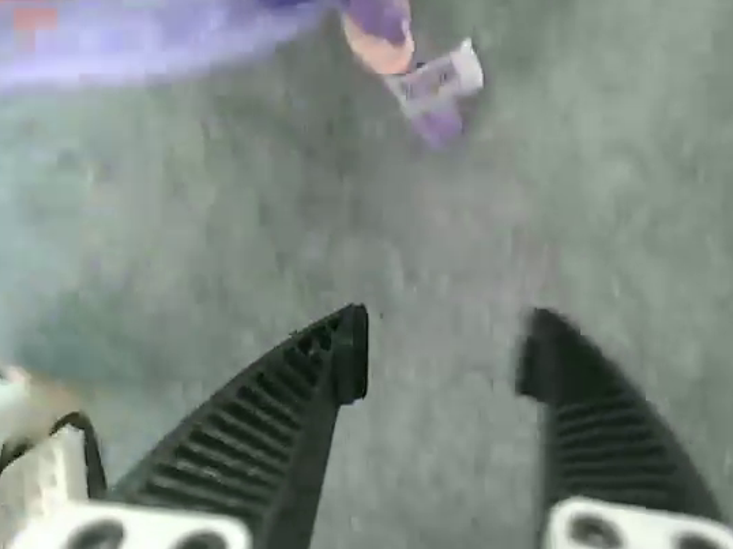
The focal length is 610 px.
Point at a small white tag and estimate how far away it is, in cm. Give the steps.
Location: (450, 76)
Edges: (398, 100), (478, 62)
Apparent size = sqrt((478 - 398)^2 + (100 - 62)^2) = 89 px
Physical size ≈ 3.9 cm
Distance from the camera = focal length * physical size / apparent size = 610 * 3.9 / 89 = 26.7 cm
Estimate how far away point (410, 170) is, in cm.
26.9
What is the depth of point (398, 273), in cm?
27.0
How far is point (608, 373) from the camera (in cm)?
10.8
